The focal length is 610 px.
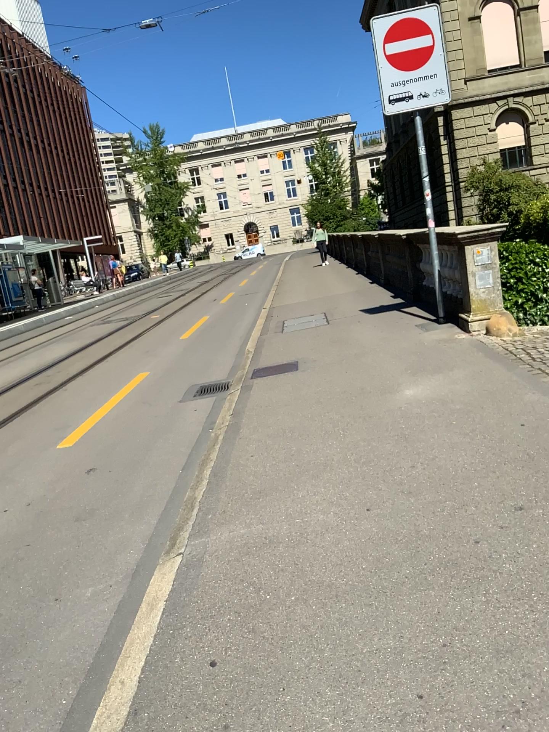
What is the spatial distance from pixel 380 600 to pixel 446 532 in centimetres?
53

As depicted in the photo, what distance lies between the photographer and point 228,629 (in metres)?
2.31

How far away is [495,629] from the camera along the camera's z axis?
2023 millimetres

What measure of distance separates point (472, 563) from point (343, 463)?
1.27 meters

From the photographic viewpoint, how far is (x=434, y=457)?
11.3 feet

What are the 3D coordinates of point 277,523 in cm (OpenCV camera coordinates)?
(1, 80, 307)

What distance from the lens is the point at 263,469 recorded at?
3736mm

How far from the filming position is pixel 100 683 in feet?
7.42

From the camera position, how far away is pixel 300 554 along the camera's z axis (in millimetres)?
2738

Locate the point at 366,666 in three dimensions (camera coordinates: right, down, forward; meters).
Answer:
(0.29, 0.97, 1.98)

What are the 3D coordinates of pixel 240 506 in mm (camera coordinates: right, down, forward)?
(-192, 771, 3324)

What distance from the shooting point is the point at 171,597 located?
2.61 meters

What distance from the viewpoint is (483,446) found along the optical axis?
3480 millimetres

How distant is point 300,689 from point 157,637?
26.8 inches

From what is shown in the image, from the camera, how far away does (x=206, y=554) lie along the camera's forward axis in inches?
114
